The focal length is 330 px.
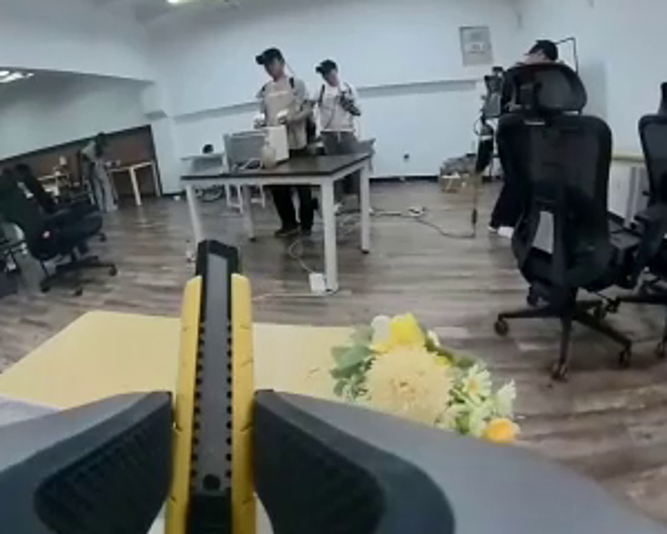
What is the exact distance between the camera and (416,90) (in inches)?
189.38

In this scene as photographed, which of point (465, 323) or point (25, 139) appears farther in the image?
point (25, 139)

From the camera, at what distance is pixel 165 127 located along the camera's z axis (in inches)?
192.95

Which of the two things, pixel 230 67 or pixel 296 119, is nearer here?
pixel 296 119

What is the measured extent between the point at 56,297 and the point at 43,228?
586mm

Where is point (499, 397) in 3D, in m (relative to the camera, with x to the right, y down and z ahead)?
(0.136, 0.103, 0.272)

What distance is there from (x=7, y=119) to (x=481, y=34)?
25.764 ft

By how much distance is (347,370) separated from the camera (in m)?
0.32

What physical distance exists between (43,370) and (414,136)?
5475 millimetres

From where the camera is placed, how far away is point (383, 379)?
26.7 cm

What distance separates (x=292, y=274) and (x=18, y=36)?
3.70 metres

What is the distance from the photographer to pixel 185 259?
2704 millimetres

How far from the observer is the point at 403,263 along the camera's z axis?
8.352 feet

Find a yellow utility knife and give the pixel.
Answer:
(212, 399)

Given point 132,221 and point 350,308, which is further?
point 132,221

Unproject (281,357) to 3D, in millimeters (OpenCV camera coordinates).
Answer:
(-63, 117, 433)

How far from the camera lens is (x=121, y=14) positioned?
11.385 feet

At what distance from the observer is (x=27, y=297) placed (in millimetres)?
1897
